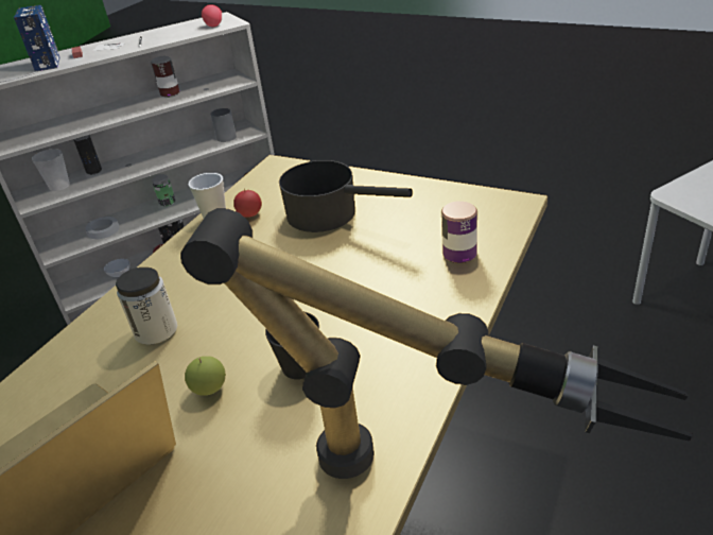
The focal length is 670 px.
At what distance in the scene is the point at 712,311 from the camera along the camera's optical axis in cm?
233.5

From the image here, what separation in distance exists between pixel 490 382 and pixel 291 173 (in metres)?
1.034

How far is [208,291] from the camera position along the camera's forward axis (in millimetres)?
1379

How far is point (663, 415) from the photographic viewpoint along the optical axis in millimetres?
1990

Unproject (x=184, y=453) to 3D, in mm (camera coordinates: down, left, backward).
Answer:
(287, 265, -1047)

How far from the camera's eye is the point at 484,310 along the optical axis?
1244 millimetres

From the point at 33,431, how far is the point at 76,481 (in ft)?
0.820

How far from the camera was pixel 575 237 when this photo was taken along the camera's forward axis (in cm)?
278.8

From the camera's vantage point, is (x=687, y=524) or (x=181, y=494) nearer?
(x=181, y=494)

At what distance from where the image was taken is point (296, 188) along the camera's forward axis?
1611 millimetres

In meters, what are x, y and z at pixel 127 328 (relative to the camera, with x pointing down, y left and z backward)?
(0.117, 0.437, -1.309)

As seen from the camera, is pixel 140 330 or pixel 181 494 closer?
pixel 181 494

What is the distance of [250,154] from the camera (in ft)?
8.802

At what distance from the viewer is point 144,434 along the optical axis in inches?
38.21

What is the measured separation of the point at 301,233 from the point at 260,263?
73.1 centimetres

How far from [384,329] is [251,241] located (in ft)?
0.638

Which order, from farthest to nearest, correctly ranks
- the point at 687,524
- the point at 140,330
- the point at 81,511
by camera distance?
the point at 687,524
the point at 140,330
the point at 81,511

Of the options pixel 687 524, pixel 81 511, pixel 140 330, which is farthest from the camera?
pixel 687 524

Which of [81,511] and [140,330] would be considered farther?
[140,330]

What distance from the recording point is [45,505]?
0.878 meters

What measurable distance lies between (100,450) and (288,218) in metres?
0.755

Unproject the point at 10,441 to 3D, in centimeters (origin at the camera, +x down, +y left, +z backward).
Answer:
(27.4, 54.7, -109.2)

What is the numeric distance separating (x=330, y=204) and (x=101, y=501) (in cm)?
75.8
